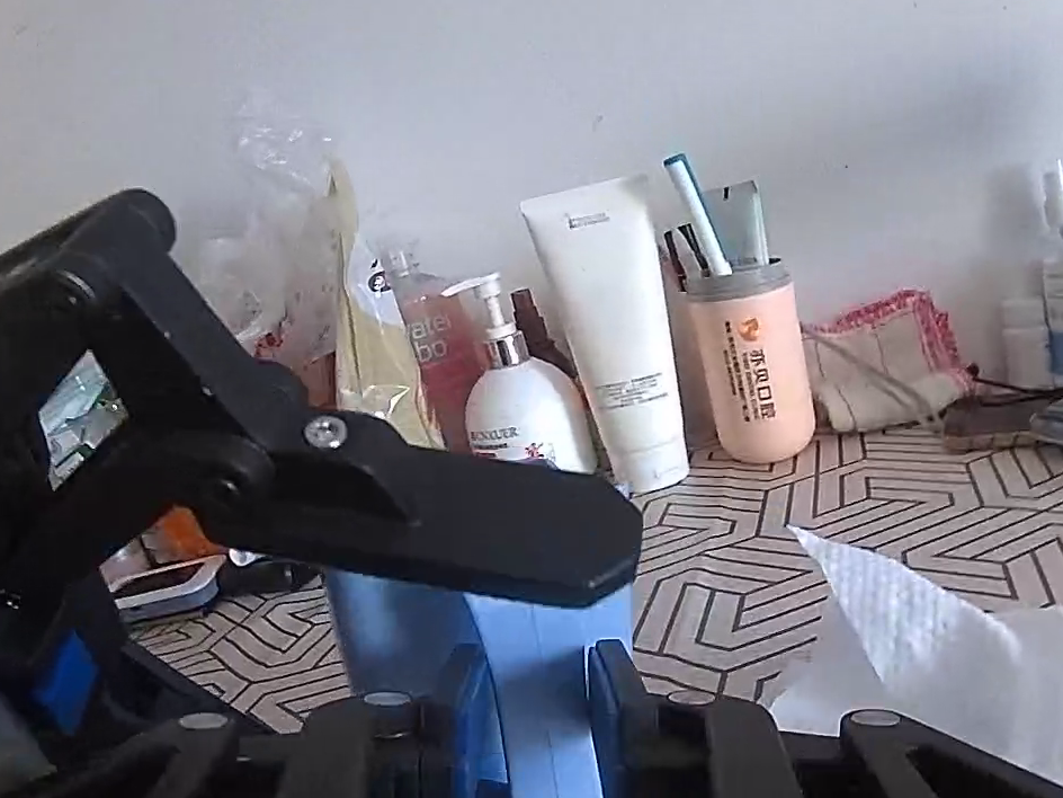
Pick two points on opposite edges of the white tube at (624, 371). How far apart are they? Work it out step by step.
True size ≈ 18.1 cm
Opposite edges: (582, 187), (652, 489)
Apparent size = sqrt((652 - 582)^2 + (489 - 187)^2) = 310 px
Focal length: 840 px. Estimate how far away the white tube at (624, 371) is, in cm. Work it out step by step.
Depth = focal length * true size / apparent size = 840 * 18.1 / 310 = 49.0 cm
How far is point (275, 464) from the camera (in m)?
0.10
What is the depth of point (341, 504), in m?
0.10
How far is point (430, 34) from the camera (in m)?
0.57
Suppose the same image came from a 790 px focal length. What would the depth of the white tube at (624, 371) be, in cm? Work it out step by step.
Depth = focal length * true size / apparent size = 790 * 18.1 / 310 = 46.1 cm
